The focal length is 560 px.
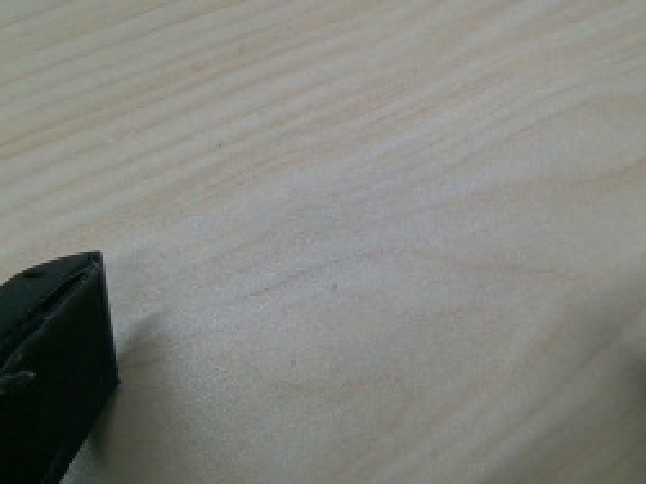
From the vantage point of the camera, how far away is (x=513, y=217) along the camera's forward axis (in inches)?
4.35

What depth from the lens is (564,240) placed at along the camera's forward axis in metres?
0.11

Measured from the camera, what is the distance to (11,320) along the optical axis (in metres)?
0.07

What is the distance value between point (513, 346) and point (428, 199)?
1.30 inches

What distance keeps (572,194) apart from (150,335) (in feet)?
0.28

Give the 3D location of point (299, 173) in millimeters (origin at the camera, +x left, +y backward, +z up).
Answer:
(5, -116, 14)

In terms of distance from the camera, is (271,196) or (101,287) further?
(271,196)

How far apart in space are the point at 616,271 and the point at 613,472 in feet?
0.12

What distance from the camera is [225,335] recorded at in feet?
0.33

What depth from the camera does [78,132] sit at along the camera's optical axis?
12.2cm

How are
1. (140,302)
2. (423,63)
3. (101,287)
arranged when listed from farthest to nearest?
(423,63) → (140,302) → (101,287)

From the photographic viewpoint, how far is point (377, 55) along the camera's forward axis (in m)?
0.13

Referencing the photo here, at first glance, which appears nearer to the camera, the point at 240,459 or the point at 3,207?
the point at 240,459

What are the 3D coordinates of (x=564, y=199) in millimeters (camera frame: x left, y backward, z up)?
(-49, -112, 9)

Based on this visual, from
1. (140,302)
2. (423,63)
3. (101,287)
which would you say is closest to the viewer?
(101,287)

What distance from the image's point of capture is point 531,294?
0.339 feet

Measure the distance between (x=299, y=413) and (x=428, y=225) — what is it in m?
0.04

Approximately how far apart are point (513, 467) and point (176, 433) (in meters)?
0.06

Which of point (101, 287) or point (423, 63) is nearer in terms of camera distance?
point (101, 287)

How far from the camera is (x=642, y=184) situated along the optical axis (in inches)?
4.46

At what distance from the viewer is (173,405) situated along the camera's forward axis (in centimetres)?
9.6

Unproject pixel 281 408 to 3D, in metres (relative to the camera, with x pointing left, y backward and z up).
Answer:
(0.007, -0.096, -0.028)

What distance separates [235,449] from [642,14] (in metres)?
0.14
